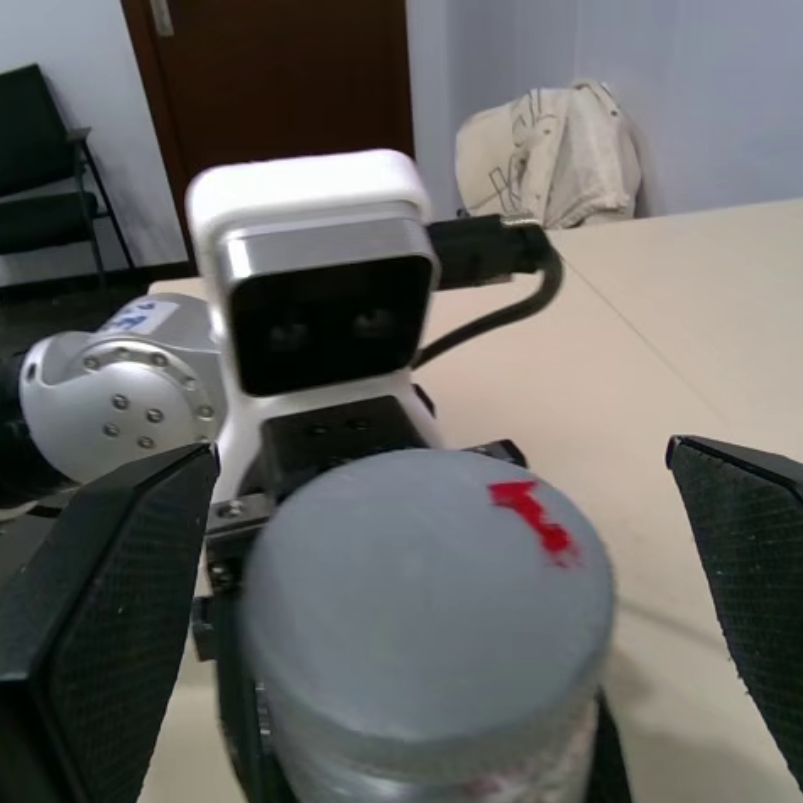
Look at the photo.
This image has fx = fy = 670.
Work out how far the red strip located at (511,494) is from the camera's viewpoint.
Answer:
Somewhere near 9.1 centimetres.
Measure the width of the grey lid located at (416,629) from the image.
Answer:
That'd be about 4.5 centimetres.
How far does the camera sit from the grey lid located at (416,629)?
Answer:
About 7.6 centimetres from the camera.
